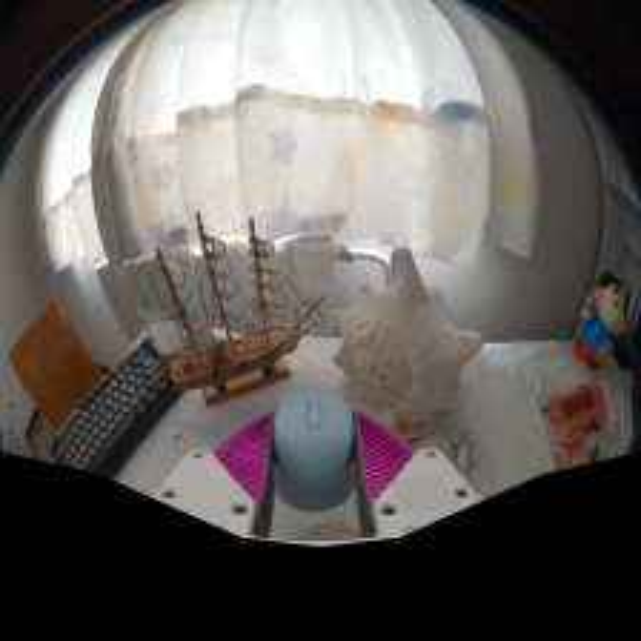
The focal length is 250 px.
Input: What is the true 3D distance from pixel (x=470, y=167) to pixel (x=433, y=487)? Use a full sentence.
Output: Pixel (x=470, y=167) and pixel (x=433, y=487) are 44.7 centimetres apart.
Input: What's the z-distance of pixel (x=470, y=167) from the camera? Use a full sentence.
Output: The estimated depth of pixel (x=470, y=167) from the camera is 30.3 centimetres.
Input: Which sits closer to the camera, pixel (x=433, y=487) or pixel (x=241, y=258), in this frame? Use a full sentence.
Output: Of pixel (x=433, y=487) and pixel (x=241, y=258), nearest the camera position is pixel (x=433, y=487).
